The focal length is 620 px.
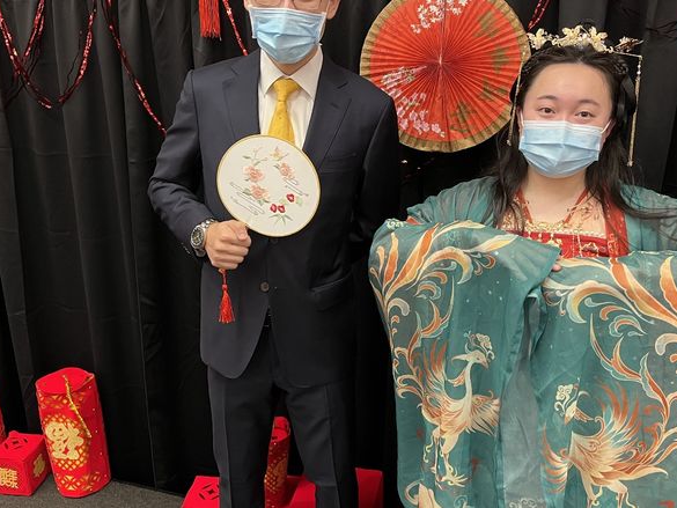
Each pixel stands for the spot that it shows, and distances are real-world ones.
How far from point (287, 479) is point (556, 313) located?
3.72 ft

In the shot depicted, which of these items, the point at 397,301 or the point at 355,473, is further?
the point at 355,473

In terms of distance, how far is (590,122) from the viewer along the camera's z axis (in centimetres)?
118

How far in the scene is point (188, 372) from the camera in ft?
6.84

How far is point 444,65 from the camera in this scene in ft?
4.64

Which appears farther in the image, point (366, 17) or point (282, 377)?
point (366, 17)

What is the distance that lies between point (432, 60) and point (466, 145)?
21cm

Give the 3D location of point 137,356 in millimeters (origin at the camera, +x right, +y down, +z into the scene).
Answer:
(-699, 357, 2134)

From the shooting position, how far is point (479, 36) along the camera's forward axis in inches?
54.4

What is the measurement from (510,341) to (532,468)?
0.81 feet

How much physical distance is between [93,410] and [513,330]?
153 cm

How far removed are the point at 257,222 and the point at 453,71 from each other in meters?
0.59

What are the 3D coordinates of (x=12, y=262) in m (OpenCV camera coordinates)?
(-1.11, 0.03, 2.09)

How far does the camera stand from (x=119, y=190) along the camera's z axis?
1.90 m

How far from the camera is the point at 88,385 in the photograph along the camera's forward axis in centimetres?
205

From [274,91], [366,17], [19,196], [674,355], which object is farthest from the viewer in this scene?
[19,196]

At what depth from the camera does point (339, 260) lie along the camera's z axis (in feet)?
4.51

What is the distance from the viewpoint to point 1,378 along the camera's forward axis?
227 cm

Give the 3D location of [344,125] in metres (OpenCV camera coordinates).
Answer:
(0.01, -0.26, 1.27)

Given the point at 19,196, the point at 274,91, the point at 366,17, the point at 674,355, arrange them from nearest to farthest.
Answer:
the point at 674,355, the point at 274,91, the point at 366,17, the point at 19,196

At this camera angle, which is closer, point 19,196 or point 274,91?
point 274,91

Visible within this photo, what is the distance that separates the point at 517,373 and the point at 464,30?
759 millimetres

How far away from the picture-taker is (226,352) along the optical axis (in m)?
1.36
